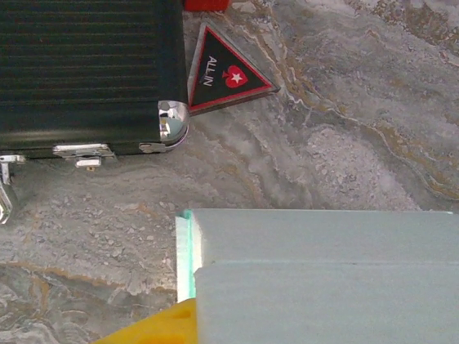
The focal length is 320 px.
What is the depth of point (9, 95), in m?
0.14
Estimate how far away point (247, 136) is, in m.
0.22
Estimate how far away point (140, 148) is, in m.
0.17
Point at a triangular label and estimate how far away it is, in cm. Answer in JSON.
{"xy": [224, 79], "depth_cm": 20.9}
